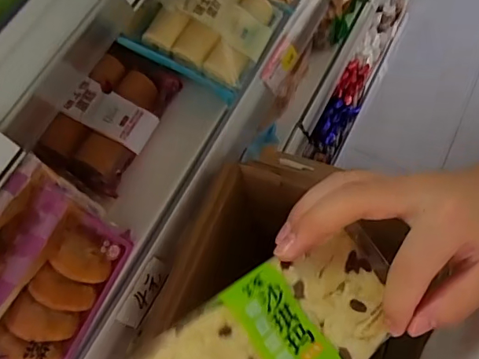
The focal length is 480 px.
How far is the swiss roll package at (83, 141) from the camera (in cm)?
52.3
